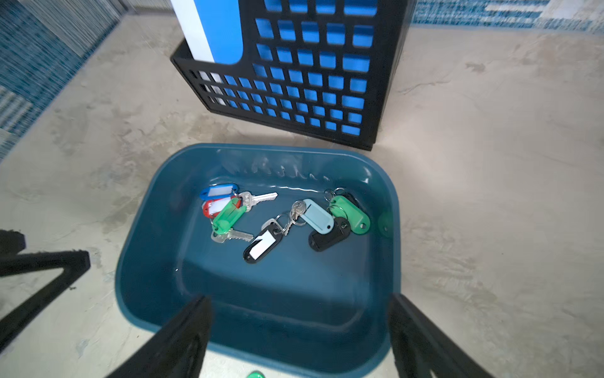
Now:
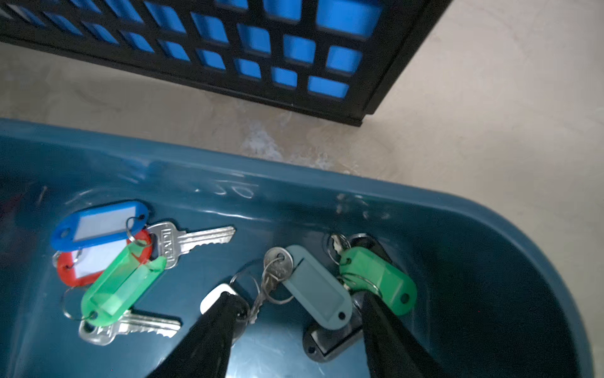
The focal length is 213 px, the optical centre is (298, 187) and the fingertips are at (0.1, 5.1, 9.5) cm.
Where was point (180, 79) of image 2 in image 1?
[283, 127]
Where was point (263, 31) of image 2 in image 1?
[322, 108]
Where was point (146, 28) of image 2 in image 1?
[276, 107]
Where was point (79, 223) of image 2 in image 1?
[210, 190]
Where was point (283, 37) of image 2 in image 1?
[330, 110]
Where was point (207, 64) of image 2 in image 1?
[297, 121]
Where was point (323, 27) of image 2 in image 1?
[345, 106]
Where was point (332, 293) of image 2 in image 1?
[324, 217]
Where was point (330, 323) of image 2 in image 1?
[323, 231]
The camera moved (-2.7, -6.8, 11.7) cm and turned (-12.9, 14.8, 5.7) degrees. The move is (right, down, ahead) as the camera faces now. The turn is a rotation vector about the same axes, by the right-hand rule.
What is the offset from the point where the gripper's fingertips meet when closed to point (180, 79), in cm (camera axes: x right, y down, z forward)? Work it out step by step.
Same point in image 1: (283, 127)
Lens distortion: small, but non-square pixels can throw off triangulation
Depth ≈ 14.1 cm
Right of the camera ≈ -7.8 cm
Down from the camera ≈ -6.6 cm
From the fingertips = (right, down, depth) - fingertips = (-7.8, -6.6, 14.1) - (0.1, 5.1, 9.5) = (-7.9, -11.7, 4.6) cm
Between the fingers? no
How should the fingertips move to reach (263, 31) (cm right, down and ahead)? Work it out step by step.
Same point in image 1: (322, 108)
Lens distortion: small, but non-square pixels can throw off triangulation
Depth ≈ 9.4 cm
Right of the camera ≈ -1.5 cm
Down from the camera ≈ -6.4 cm
From the fingertips = (right, down, depth) - fingertips = (-1.5, -6.4, 9.4) - (0.1, 5.1, 9.5) = (-1.6, -11.5, -0.1) cm
Between the fingers? no
